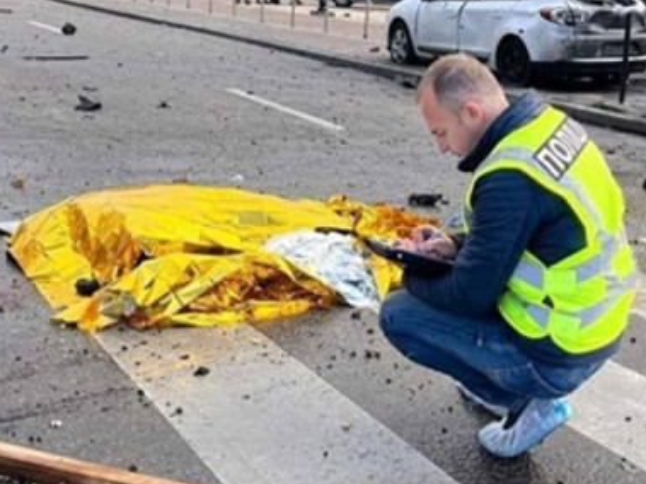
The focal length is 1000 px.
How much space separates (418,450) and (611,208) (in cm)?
119

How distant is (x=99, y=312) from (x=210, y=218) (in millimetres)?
1000

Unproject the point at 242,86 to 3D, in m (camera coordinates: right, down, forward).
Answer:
(-1.14, -2.23, 14.51)

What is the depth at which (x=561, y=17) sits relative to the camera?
14380 millimetres

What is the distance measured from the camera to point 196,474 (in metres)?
3.51

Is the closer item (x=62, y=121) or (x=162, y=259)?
(x=162, y=259)

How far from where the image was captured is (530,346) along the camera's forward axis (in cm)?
330

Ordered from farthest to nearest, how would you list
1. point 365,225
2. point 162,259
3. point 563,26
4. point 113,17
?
point 113,17 > point 563,26 > point 365,225 > point 162,259

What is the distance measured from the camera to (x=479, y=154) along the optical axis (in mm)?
3264

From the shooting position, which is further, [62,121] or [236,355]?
[62,121]

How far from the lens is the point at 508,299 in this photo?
3309 millimetres

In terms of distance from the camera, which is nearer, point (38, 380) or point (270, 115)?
point (38, 380)

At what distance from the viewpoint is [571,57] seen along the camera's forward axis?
14403 mm

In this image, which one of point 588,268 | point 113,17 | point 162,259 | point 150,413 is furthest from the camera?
point 113,17

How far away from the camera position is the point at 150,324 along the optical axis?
4908 mm

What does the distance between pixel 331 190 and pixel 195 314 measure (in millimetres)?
3031

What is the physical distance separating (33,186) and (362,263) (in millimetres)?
3264

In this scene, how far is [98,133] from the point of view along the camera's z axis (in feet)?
33.2

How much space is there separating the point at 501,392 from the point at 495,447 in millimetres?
221

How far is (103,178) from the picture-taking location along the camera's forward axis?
26.5ft

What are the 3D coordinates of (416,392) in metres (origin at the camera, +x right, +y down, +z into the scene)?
(0.40, 0.65, 4.24)

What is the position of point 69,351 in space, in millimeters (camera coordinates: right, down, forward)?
(-1149, 501, 4602)

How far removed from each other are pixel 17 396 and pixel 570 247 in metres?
2.33
